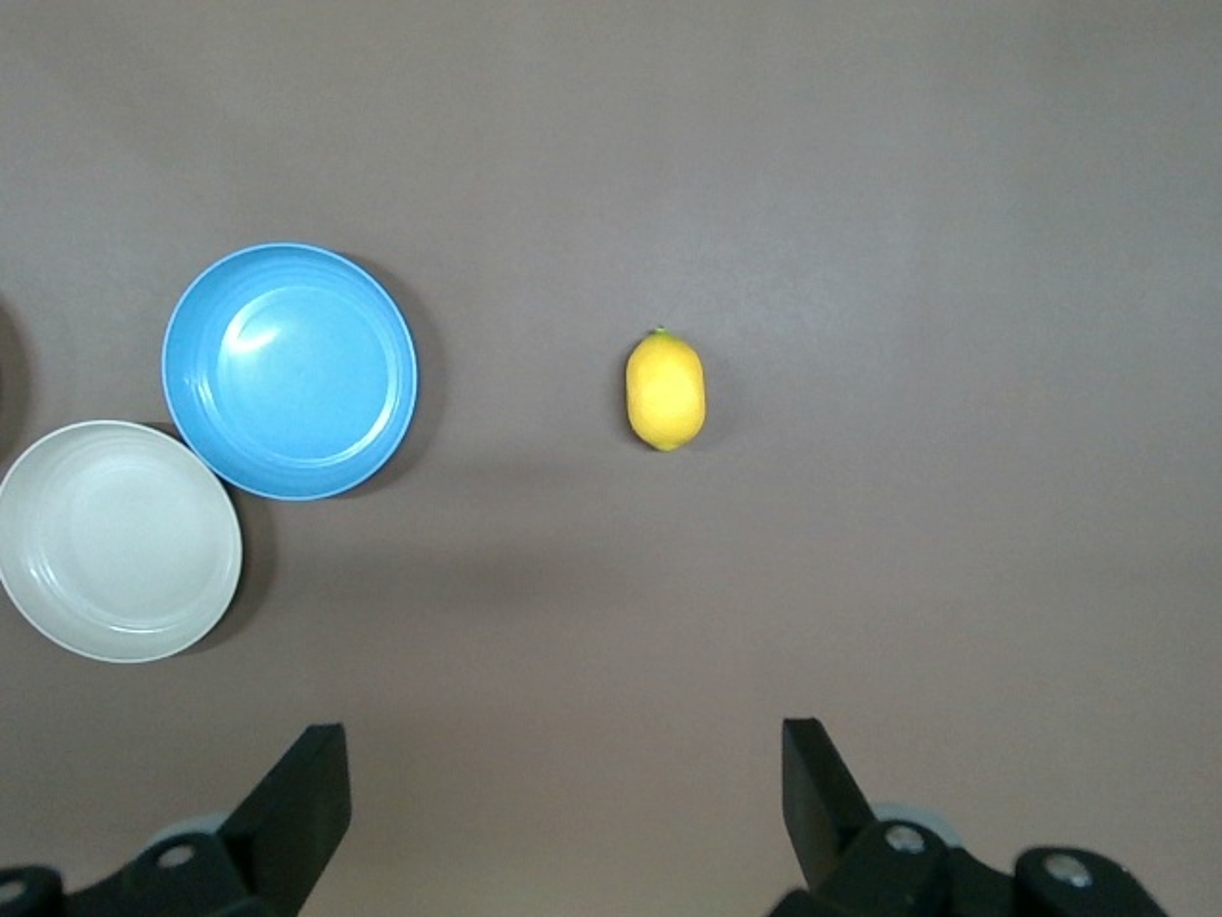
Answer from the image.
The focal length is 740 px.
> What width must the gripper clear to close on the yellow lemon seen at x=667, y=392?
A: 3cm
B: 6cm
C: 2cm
B
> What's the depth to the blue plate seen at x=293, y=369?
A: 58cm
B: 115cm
A
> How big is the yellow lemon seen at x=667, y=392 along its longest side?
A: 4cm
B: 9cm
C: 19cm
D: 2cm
B
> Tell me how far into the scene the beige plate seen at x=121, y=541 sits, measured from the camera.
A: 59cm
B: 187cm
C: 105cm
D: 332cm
A
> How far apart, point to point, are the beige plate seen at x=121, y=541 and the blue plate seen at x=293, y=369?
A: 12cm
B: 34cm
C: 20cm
C
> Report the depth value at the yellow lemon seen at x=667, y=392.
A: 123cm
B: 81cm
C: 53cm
C
